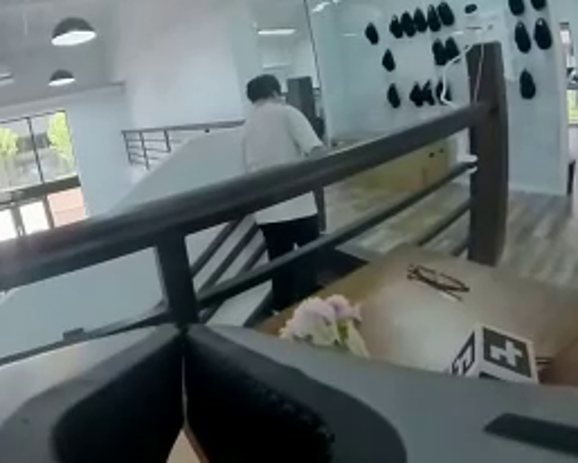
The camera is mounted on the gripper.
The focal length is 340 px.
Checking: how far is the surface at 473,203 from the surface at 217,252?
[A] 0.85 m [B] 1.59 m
[B]
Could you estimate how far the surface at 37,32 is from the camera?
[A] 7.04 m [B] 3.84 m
[B]
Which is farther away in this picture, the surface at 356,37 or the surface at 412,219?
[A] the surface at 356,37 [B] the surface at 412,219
[A]
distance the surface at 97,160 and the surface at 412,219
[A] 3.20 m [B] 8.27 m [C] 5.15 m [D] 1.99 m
[C]
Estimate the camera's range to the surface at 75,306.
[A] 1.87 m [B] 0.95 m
[A]
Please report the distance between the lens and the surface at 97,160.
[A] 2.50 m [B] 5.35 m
[B]
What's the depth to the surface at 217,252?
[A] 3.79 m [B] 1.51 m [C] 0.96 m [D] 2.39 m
[D]
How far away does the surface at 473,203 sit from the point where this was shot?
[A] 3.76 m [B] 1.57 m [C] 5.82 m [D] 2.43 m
[B]
